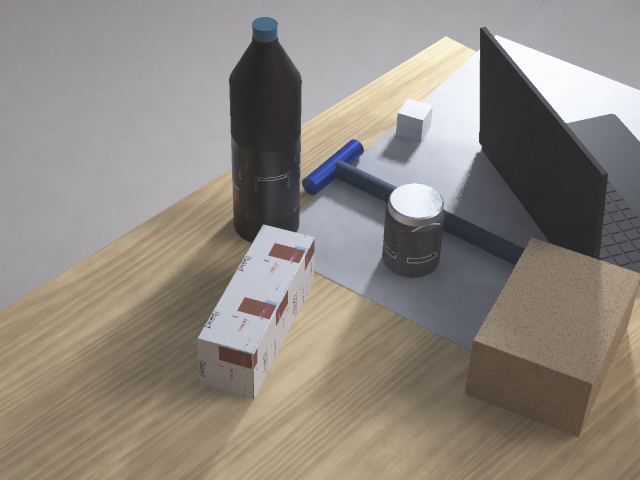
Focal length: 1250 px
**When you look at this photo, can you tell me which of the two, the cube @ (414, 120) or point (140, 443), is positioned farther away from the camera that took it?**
the cube @ (414, 120)

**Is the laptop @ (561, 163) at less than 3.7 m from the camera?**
yes

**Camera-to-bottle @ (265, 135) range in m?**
1.51 m

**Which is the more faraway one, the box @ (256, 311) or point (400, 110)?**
point (400, 110)

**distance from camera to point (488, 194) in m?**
1.72 m

